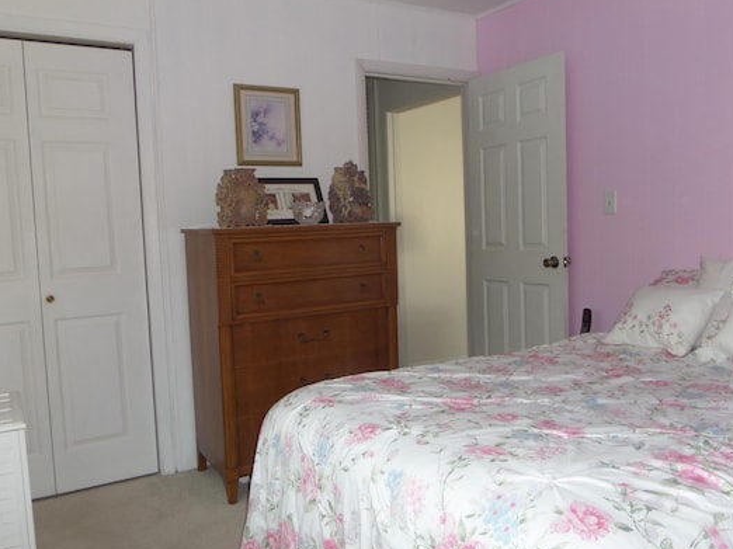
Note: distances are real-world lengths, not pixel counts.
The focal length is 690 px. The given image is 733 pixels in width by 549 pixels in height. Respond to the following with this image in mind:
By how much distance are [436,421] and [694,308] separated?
50.2 inches

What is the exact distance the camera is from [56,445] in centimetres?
308

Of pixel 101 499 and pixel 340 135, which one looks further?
pixel 340 135

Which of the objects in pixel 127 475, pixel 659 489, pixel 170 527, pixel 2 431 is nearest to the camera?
pixel 659 489

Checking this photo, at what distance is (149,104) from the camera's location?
3164 millimetres

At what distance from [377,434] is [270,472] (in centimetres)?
50

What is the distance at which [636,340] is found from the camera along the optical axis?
100 inches

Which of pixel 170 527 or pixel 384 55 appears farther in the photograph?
pixel 384 55

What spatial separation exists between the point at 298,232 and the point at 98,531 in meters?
1.42

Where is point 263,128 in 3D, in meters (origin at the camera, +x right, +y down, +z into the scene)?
(-0.51, -0.72, 3.42)

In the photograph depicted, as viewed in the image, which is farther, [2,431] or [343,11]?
[343,11]

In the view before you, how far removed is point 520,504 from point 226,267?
190 centimetres

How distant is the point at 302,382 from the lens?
10.2ft

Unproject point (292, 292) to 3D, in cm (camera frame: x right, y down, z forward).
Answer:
(-32, 8, 305)

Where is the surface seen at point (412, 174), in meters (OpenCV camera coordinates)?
(0.35, -0.76, 5.26)

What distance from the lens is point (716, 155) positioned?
2.85 meters

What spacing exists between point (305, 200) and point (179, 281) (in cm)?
72

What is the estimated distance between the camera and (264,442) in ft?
6.68

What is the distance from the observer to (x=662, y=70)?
9.97 feet

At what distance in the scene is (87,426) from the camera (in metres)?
3.14

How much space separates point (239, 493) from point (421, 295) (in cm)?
263

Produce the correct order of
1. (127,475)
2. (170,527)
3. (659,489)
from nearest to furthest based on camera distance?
(659,489) < (170,527) < (127,475)

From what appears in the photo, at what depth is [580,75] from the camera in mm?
3433
